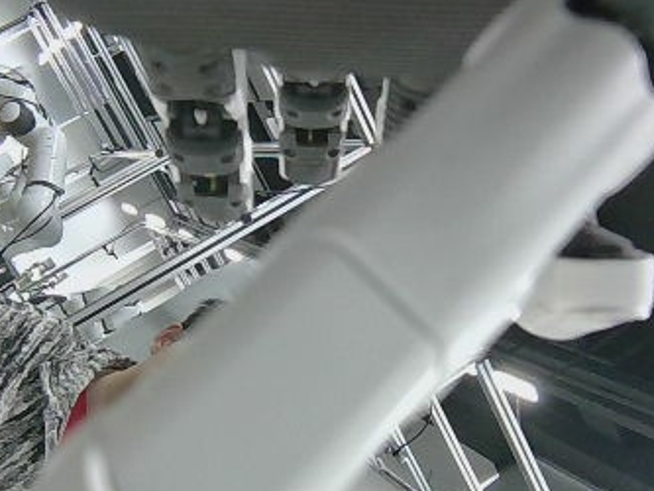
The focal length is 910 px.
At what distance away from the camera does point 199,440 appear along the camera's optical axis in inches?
3.04

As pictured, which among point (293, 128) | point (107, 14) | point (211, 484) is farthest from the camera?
point (293, 128)

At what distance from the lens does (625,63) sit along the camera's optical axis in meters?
0.083

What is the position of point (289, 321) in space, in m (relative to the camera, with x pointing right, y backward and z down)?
(-0.003, -0.079, 0.007)

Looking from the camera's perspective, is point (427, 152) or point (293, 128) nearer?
point (427, 152)

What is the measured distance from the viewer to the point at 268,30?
10.4 centimetres

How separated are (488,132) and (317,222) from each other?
0.057 feet

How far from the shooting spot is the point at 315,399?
0.078m

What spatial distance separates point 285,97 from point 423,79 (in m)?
0.089

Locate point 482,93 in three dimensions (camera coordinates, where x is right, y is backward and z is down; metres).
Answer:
(0.014, -0.084, -0.014)

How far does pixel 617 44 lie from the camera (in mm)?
83

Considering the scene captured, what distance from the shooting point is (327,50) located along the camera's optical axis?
0.353 feet

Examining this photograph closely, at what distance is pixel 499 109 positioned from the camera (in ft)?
0.271

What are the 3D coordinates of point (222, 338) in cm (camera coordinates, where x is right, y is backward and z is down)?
(-0.9, -8.0, 0.8)

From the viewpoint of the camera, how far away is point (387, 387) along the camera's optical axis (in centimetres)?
8.0

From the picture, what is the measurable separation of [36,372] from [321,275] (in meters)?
1.418

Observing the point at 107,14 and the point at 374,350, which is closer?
the point at 374,350

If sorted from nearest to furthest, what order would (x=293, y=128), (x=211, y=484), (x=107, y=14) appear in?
(x=211, y=484)
(x=107, y=14)
(x=293, y=128)

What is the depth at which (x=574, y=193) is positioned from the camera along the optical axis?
8.5 centimetres

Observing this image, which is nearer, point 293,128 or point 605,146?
point 605,146

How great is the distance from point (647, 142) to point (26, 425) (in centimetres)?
142.3
